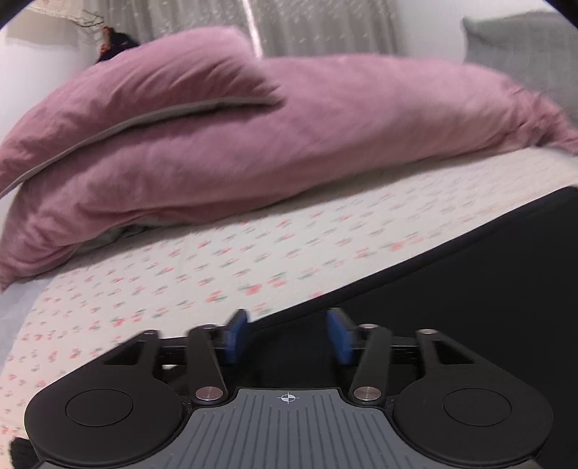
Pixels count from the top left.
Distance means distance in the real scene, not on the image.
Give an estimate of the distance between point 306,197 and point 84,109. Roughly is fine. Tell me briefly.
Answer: Roughly 38 centimeters.
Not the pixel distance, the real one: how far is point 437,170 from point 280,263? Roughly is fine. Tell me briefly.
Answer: Close to 34 centimeters.
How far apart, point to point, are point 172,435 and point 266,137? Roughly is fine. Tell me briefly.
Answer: About 36 centimeters apart.
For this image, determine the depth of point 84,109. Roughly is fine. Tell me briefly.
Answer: Roughly 28 centimeters.
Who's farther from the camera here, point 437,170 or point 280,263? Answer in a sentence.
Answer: The farther one is point 437,170.
